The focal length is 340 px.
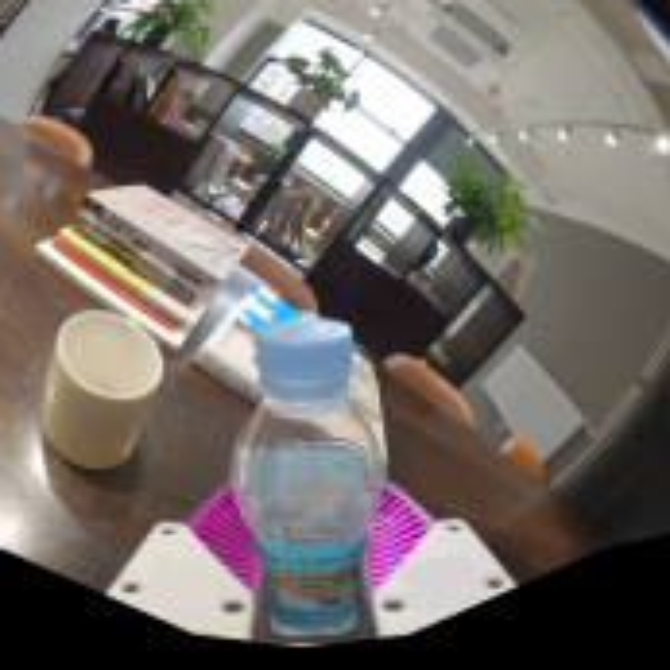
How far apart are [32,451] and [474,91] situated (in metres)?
6.529

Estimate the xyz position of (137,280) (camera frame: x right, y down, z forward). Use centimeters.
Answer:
(-23.7, -6.7, 35.7)

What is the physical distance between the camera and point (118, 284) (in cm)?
34.6

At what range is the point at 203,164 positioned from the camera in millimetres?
1331

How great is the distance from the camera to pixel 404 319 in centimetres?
169.0

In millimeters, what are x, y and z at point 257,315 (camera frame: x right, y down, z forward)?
(-113, -29, 489)

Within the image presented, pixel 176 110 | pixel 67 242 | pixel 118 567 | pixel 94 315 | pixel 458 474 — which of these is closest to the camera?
pixel 118 567

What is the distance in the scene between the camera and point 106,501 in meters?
0.183

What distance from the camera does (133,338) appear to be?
22.4cm

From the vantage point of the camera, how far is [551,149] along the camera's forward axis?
157.07 inches

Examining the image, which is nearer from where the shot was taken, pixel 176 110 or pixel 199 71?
pixel 199 71

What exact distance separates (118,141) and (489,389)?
4194mm

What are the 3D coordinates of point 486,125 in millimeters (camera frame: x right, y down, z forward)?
(2725, -3610, 4599)

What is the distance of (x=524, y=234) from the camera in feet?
15.327

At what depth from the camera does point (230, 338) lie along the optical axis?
0.410 metres

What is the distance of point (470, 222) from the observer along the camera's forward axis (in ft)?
5.259

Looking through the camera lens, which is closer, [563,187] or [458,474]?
[458,474]

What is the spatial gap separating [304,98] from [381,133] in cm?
458.4

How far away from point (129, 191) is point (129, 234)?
0.448 feet

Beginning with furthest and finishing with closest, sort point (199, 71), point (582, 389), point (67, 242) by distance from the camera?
point (582, 389), point (199, 71), point (67, 242)

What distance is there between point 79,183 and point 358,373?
684mm

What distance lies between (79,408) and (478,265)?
1.719 metres

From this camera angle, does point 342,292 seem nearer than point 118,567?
No
